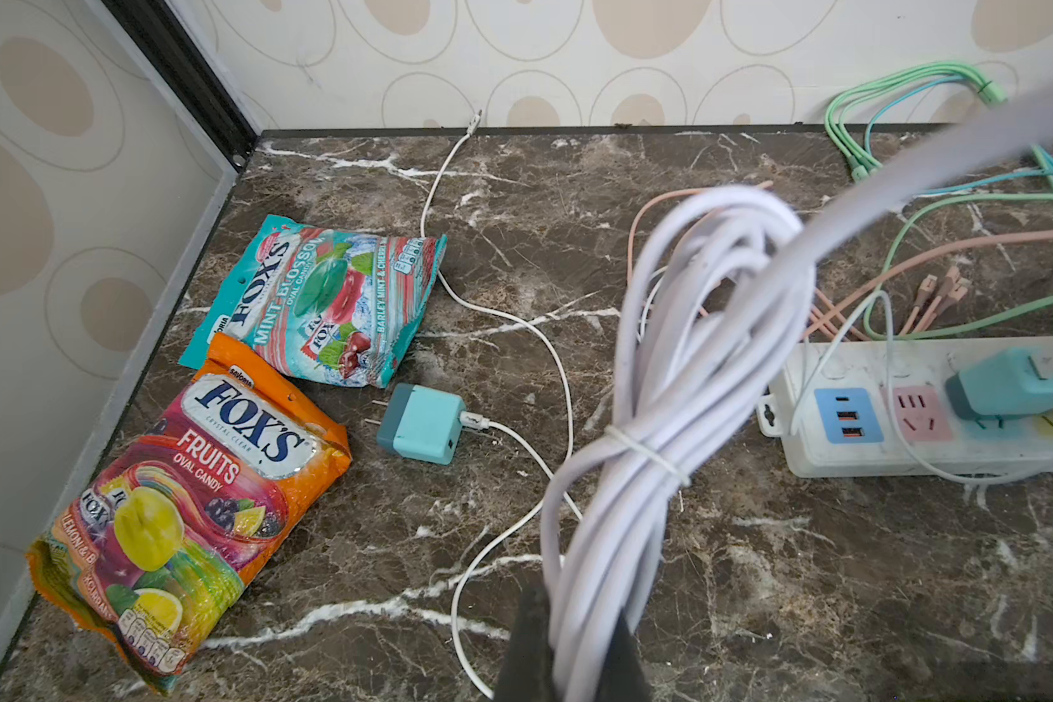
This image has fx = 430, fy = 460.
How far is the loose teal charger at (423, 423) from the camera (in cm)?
27.0
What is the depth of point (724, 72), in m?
0.42
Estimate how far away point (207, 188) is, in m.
0.45
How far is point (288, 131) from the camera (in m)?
0.45
